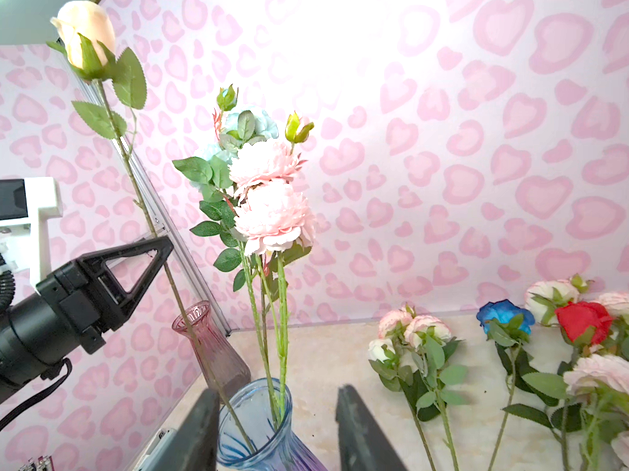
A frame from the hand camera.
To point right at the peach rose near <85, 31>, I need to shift 132 millimetres left and 108 millimetres up.
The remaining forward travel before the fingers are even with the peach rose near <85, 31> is 193 millimetres.
